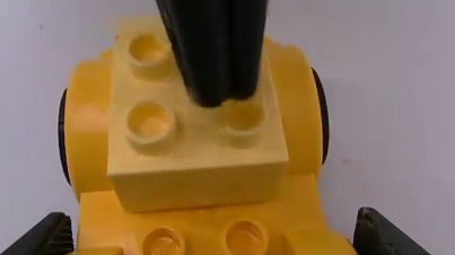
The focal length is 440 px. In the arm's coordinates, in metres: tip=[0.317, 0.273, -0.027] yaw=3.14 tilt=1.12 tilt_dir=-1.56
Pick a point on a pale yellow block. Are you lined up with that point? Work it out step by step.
Pale yellow block: pixel (198, 182)
Spot straight below the gripper: (212, 237)
Offset right in the image ≈ -0.001 m
Offset up in the image ≈ 0.004 m
Image right, in the arm's axes = (cos(yaw), sin(yaw)) = (cos(3.14), sin(3.14)) = (-1.000, 0.002)
Image up, in the arm's axes = (-sin(yaw), cos(yaw)) = (-0.002, -1.000)
Move = offset right * image right + offset up * image up = -0.001 * (-1.000, 0.002) + 0.004 * (-0.002, -1.000) = (0.001, -0.004) m
Target = tip + move = (0.317, 0.273) + (0.001, -0.004) = (0.318, 0.269) m
Length of the move = sqrt(0.001^2 + (-0.004)^2) = 0.004 m
Lined up (within 0.02 m)? 0.004 < 0.02, so yes
